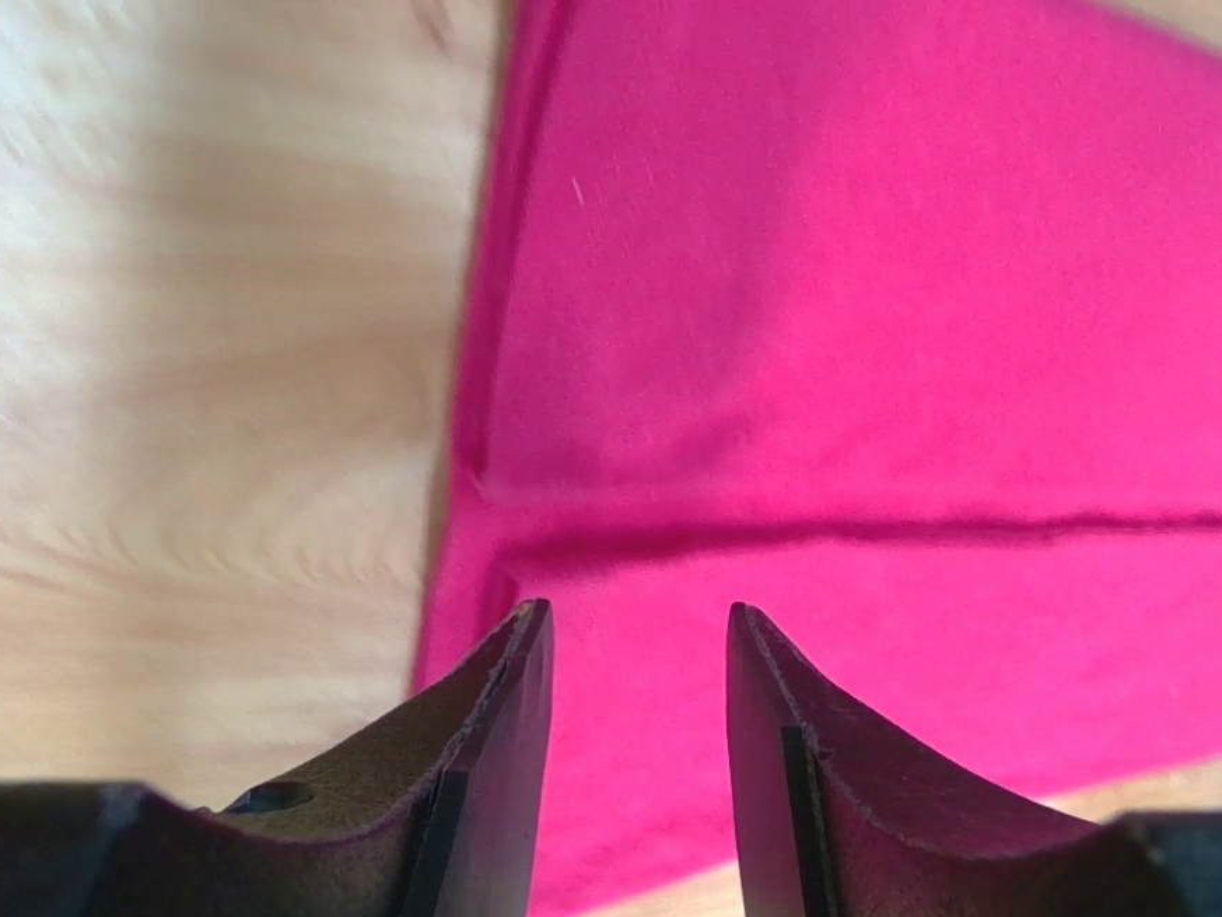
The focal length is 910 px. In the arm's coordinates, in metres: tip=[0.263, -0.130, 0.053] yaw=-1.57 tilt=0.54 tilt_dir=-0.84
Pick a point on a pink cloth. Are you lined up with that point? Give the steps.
Pink cloth: at (995, 338)
Where the gripper would land: (550, 502)
Offset right in the image ≈ 0.111 m
Offset up in the image ≈ 0.021 m
Image right, in the arm's axes = (cos(yaw), sin(yaw)) = (cos(-1.57), sin(-1.57)) = (0.001, -1.000)
Image up, in the arm's axes = (-sin(yaw), cos(yaw)) = (1.000, 0.001)
Move = offset right × image right + offset up × image up = 0.111 × (0.001, -1.000) + 0.021 × (1.000, 0.001) = (0.021, -0.111) m
Goal = tip + move = (0.263, -0.130) + (0.021, -0.111) = (0.284, -0.241) m
Distance to move = √(0.021² + (-0.111)²) = 0.113 m
Lined up (within 0.02 m)? 0.113 ≥ 0.02, so no
